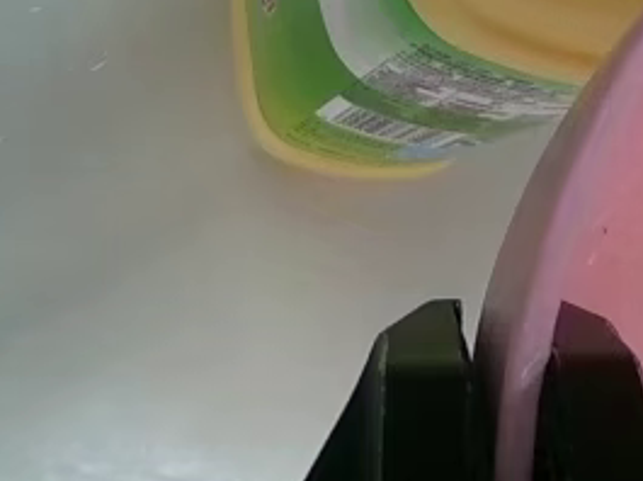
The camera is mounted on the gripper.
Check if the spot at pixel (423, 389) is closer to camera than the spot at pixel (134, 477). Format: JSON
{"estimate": true}
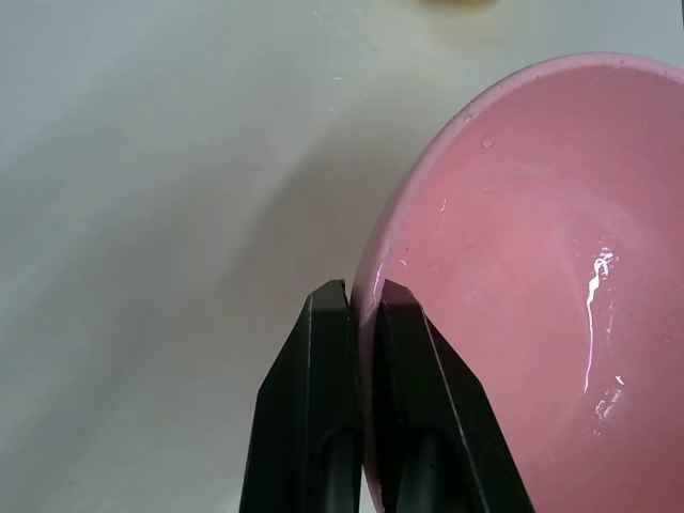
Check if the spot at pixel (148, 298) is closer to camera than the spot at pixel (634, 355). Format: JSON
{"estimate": false}
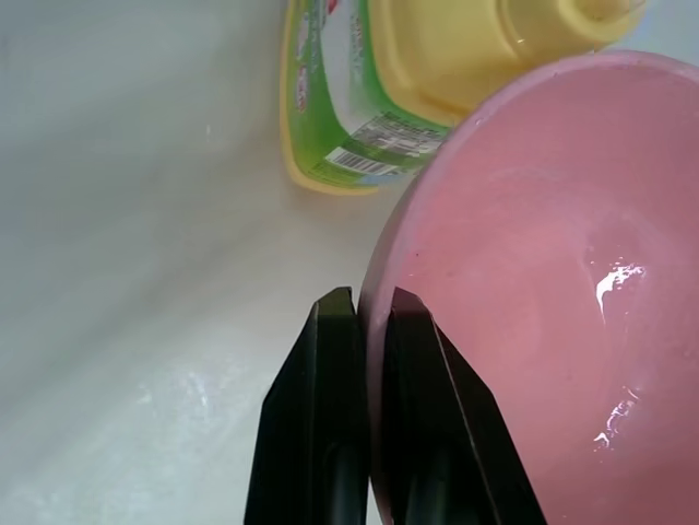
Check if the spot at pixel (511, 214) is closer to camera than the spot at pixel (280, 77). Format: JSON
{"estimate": true}
